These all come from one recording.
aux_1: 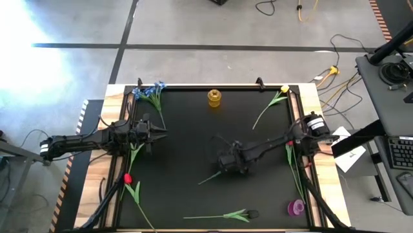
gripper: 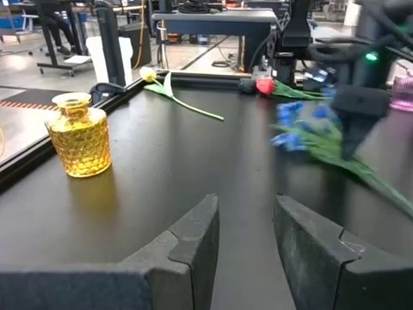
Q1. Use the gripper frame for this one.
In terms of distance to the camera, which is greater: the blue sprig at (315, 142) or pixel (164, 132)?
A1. Pixel (164, 132)

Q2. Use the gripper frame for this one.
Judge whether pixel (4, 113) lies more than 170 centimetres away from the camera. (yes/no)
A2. Yes

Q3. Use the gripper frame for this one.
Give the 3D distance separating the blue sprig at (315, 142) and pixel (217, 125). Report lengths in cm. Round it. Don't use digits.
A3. Nineteen centimetres

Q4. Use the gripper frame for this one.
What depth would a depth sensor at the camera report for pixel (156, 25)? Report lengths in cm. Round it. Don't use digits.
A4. One hundred eleven centimetres

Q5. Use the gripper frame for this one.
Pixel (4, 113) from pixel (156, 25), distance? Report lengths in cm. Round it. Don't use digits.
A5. Two hundred sixty-seven centimetres

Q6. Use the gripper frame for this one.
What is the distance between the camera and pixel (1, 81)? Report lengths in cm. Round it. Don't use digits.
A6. Four hundred three centimetres

